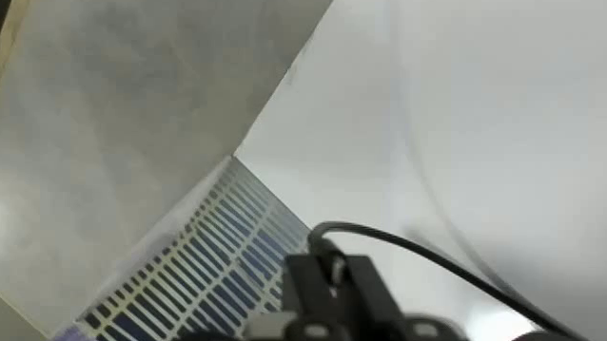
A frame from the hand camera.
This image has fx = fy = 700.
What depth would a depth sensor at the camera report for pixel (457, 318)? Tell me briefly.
Looks like 13.6 inches.
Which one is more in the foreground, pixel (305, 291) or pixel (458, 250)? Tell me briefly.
Pixel (305, 291) is nearer the lens.
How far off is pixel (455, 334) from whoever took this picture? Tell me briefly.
5.2 inches from the camera.
